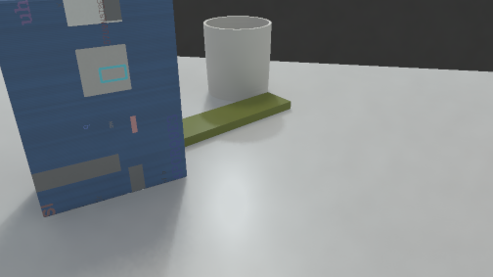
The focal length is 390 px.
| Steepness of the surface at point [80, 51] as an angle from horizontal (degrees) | 90 |
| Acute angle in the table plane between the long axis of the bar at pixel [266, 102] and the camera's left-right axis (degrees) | 40 |
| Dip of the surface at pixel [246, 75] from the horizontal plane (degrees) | 88 |
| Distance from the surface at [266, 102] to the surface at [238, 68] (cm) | 3 |
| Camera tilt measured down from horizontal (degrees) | 28 |
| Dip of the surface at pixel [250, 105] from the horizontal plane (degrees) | 0 |
